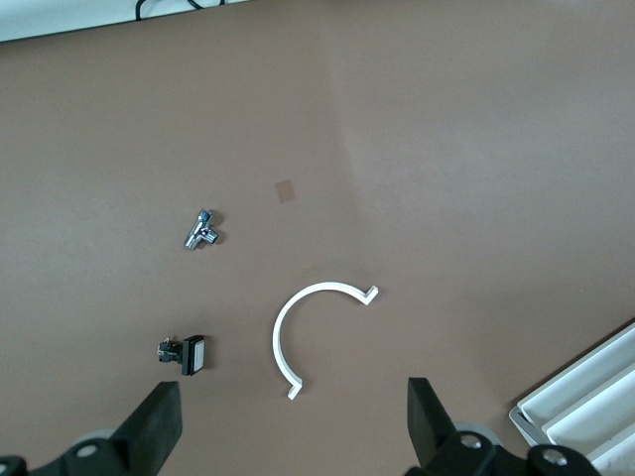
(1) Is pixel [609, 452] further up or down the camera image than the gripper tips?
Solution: Down
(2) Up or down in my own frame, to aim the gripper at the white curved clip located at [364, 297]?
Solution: Down
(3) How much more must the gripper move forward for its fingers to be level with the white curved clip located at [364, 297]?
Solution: 14.7in
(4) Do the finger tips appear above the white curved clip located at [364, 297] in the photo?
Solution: No
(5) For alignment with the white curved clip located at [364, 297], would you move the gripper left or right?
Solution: Right
